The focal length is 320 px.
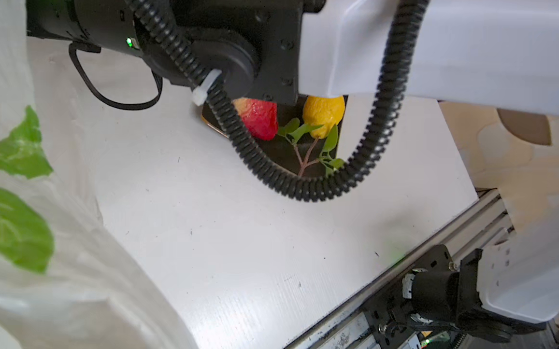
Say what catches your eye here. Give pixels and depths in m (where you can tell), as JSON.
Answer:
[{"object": "strawberry", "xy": [258, 117], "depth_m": 0.387}, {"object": "dark plate", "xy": [284, 153]}, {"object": "lemon", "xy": [323, 115], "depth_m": 0.432}]

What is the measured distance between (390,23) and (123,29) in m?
0.126

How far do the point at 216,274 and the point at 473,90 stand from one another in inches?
11.21

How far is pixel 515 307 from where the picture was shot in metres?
0.355

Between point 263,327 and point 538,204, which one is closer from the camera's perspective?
point 263,327

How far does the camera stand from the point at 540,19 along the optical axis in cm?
13.8

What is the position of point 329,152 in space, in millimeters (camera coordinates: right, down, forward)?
(59, -25, 446)

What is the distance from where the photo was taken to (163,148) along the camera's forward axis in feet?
1.163

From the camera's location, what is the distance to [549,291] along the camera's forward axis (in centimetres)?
31.5

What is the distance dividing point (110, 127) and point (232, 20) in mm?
238

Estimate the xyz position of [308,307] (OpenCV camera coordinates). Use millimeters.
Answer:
(33, 157, 418)

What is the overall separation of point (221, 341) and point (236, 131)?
0.867ft

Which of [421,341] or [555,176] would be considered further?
[555,176]

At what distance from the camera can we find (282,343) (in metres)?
0.386

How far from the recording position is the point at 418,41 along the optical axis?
0.493 ft

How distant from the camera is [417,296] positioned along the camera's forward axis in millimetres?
488

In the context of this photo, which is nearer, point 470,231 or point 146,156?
point 146,156

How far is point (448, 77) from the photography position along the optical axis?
0.158m
